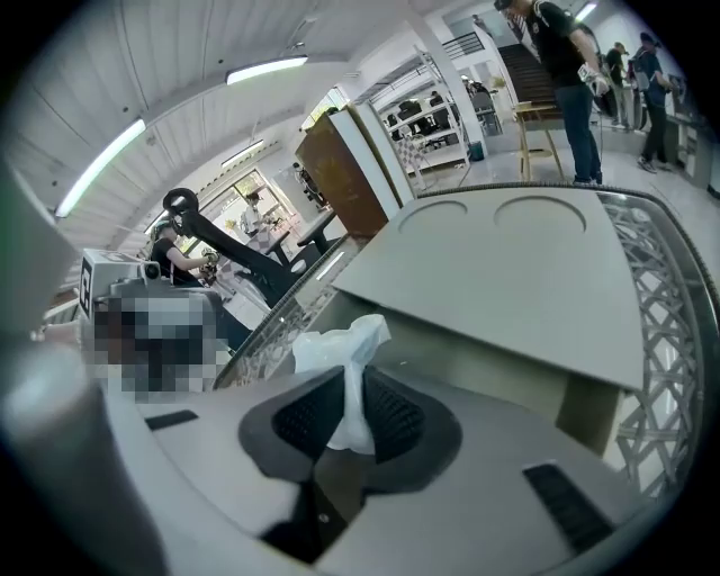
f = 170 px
### Between point (214,177) and the box located at (506,270), which is at greater depth?
Point (214,177)

### Point (484,242) — depth? Report lengths in inches.
4.4 inches

### Point (249,215) is how far from the camera? Report lengths in inches.
114.1 inches

### By how much does the camera's distance to point (410,271) exceed its distance to point (497,339)? Report lengths in inches.
2.7 inches

### Nearer to camera: point (452,208), or point (258,169)?
Point (452,208)

### Roughly how far is the box located at (506,270) from point (497,339) in the actual scene? Report lengths in inches.
1.9 inches

### Distance from point (258,169) to point (214,177)? Report lengths in inches.
51.0 inches

